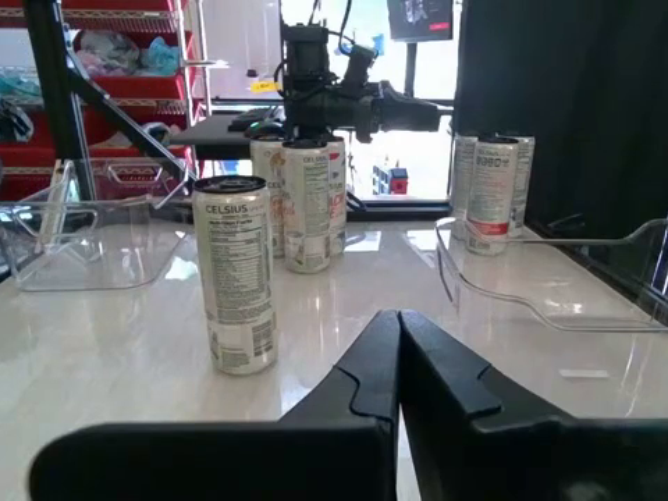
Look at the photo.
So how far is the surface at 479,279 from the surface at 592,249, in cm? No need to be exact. 18
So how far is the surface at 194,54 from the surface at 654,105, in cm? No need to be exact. 246
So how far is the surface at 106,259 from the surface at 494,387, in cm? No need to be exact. 53
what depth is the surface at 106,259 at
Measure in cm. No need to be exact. 51
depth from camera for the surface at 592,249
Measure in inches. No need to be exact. 23
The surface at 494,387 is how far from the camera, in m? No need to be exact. 0.07
